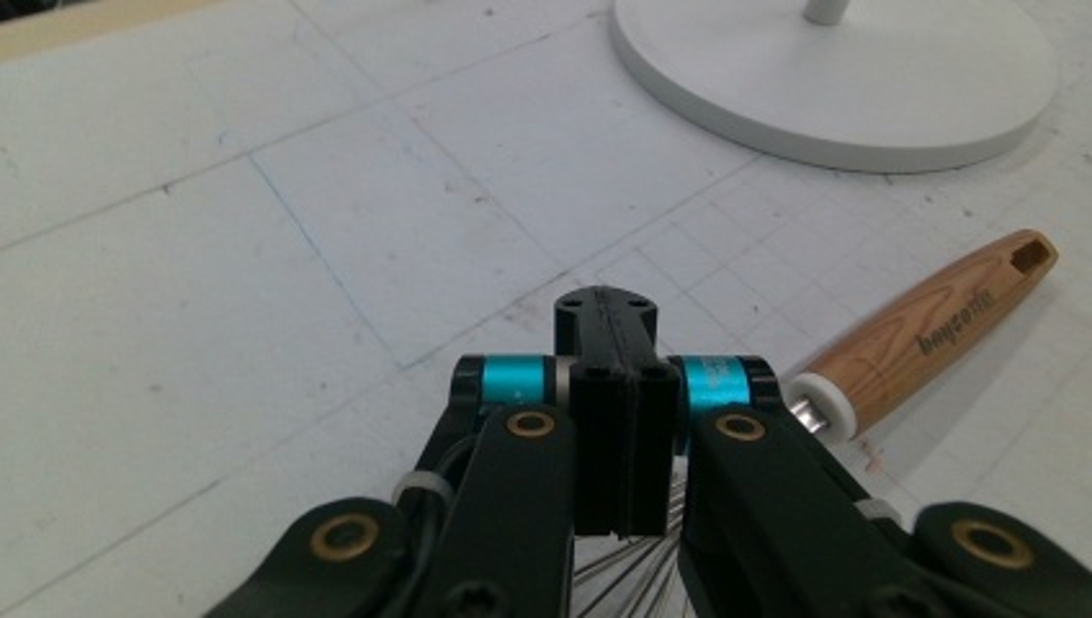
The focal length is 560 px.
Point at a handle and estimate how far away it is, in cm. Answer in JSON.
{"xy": [928, 330], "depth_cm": 15.7}
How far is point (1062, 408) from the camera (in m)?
0.166
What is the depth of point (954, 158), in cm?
22.5
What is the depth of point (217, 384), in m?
0.163
